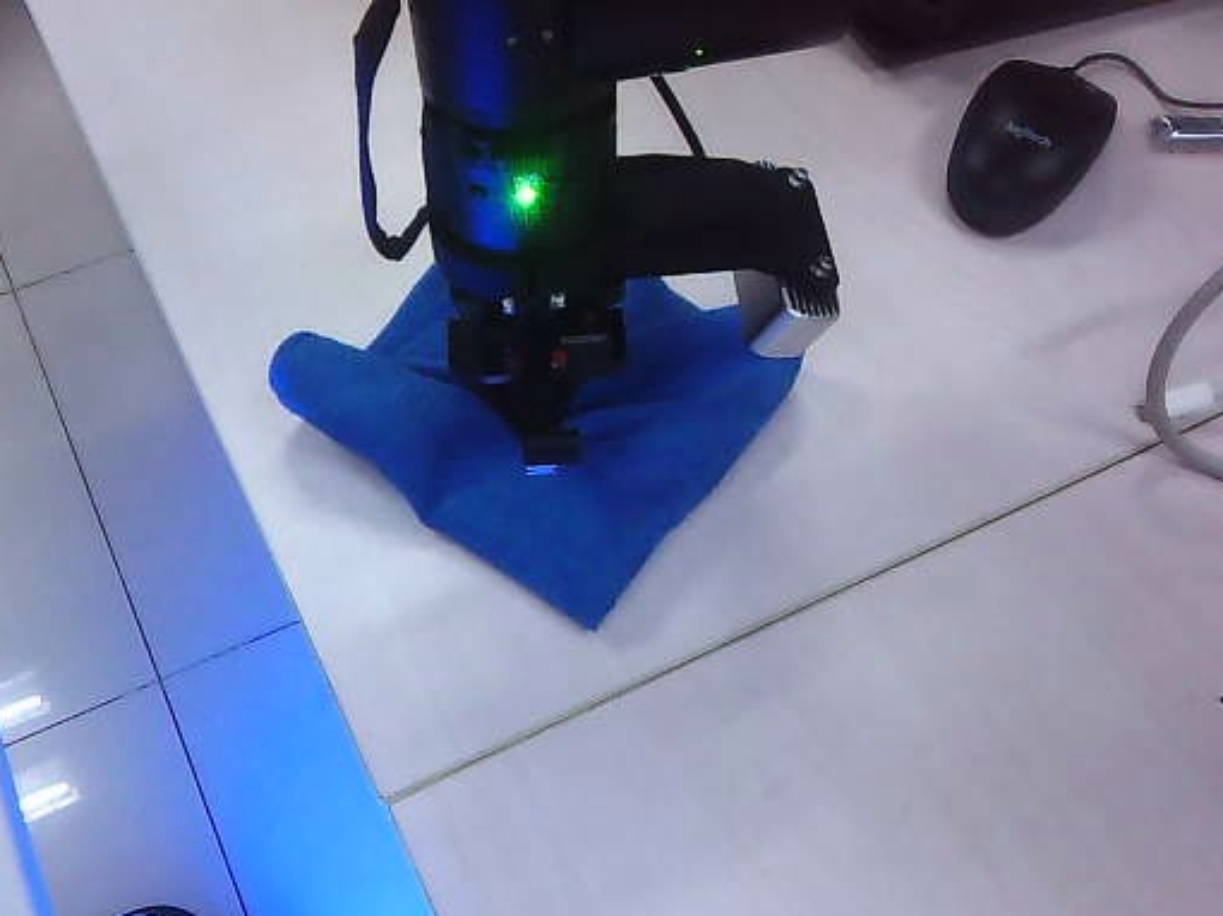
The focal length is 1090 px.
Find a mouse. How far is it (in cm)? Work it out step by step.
Location: (1032, 142)
Edges: (964, 226), (1076, 70)
Apparent span = sqrt((1076 - 964)^2 + (226 - 70)^2) = 192 px
True span: about 9.3 cm
Depth = focal length * true span / apparent span = 1090 * 9.3 / 192 = 52.8 cm
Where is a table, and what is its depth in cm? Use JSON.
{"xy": [924, 794], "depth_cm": 38.3}
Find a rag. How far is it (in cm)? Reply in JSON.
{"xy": [624, 514], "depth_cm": 42.1}
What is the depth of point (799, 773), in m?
0.386
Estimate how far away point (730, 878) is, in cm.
36.9
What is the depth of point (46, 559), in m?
1.245
